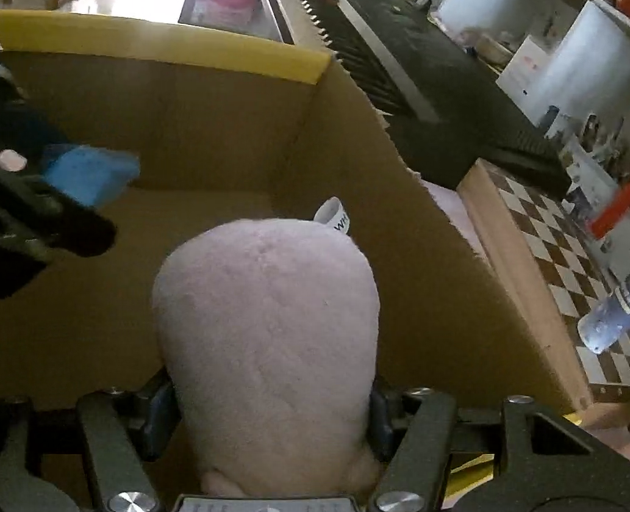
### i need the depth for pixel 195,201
30.0cm

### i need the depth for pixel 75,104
21.7cm

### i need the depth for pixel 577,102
65.6cm

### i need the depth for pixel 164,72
22.9cm

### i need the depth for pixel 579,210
58.2cm

